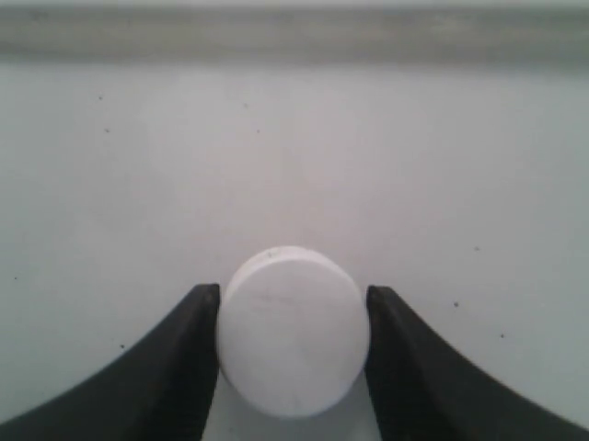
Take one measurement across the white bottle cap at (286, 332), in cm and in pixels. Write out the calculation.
Real size ≈ 3.3 cm
Edges: (217, 332), (368, 332)
Size in the image = 368 − 217 = 151 px
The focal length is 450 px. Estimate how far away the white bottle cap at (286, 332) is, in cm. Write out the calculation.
Depth = focal length × real size ÷ size in the image = 450 × 3.3 ÷ 151 = 9.8 cm
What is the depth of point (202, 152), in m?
0.147
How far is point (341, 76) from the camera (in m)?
0.140
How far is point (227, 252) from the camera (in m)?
0.144
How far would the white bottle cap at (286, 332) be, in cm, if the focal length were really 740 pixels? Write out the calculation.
Depth = focal length × real size ÷ size in the image = 740 × 3.3 ÷ 151 = 16.2 cm
